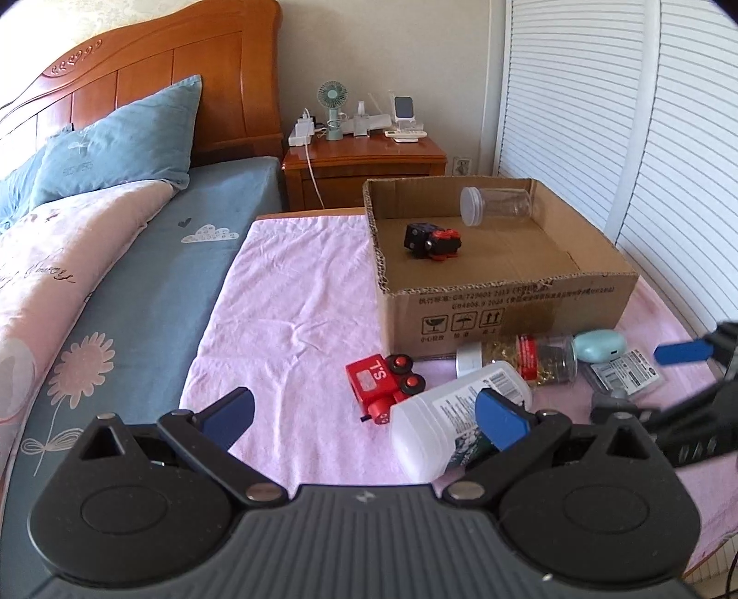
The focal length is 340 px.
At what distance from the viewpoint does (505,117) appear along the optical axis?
1.093 meters

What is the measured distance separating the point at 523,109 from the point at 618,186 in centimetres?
58.2

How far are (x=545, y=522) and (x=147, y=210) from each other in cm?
88.3

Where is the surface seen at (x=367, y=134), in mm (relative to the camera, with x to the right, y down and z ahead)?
(7, -592, 1055)

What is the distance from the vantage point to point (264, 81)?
866 mm

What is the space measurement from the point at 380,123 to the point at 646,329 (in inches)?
41.14

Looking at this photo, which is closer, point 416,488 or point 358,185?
point 416,488

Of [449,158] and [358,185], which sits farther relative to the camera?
[449,158]

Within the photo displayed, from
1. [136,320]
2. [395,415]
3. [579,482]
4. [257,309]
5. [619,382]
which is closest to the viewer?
[579,482]

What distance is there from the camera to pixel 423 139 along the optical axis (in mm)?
1029

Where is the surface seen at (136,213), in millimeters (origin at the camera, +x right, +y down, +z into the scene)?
(-523, -219, 633)

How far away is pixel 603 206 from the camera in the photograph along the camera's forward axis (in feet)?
2.190

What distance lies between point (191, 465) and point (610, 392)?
278mm

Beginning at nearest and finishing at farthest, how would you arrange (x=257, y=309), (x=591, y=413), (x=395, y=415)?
(x=395, y=415) < (x=591, y=413) < (x=257, y=309)

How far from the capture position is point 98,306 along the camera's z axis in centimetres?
47.4

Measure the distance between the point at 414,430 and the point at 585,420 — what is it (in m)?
0.165

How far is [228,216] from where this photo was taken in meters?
0.695

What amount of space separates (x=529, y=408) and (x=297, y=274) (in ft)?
0.929

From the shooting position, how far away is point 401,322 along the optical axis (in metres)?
0.252

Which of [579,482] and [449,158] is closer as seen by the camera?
[579,482]

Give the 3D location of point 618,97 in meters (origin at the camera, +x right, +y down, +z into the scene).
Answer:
(0.566, -0.475, 0.496)

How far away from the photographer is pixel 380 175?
0.925 m

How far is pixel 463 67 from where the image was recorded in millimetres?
1021
